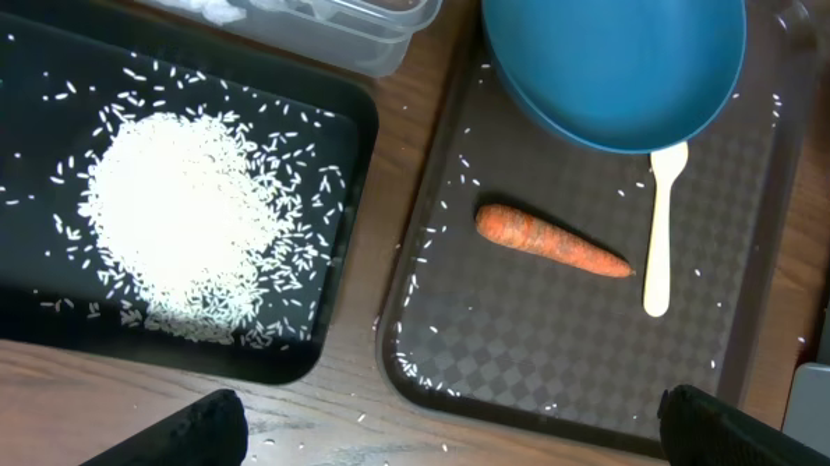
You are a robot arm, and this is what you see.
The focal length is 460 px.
### How far is the carrot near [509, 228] beyond where the jaws currently end, along the gripper axis, in cm?
Roughly 21.4 cm

### gripper cam: up or down to line up with the black tray near [73, 41]?
Up

### Which way to the blue plate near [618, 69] from the tool tip, left or right?
Right

### Sighting down the gripper, is the carrot within 3 cm of that line? Yes or no?
No

### Is the black tray near [73, 41] to your left, gripper-wise? Yes or no?
Yes

### How far forward, along the gripper's axis, is the blue plate from the tips of the jaws, in cm?
Roughly 31.2 cm

